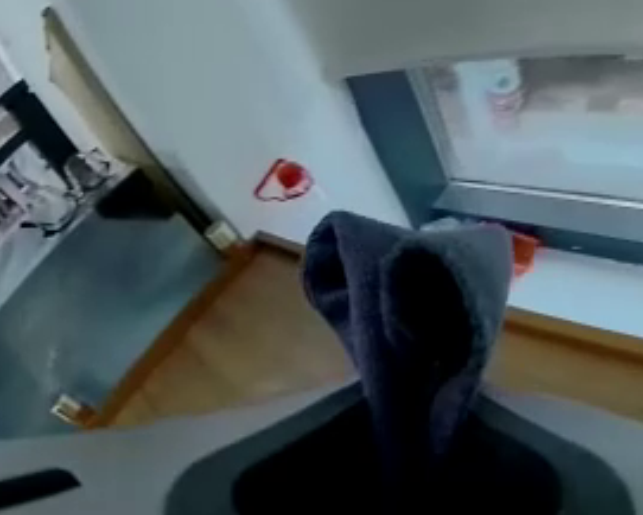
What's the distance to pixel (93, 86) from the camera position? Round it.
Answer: The depth is 37 centimeters.
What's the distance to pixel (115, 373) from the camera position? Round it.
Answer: The depth is 37 centimeters.
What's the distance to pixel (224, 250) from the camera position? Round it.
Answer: The depth is 39 centimeters.
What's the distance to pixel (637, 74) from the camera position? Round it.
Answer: The depth is 38 centimeters.
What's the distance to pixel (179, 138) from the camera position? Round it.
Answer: The depth is 37 centimeters.
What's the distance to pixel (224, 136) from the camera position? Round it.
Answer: The depth is 40 centimeters.
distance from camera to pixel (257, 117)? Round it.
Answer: 42 centimeters from the camera.
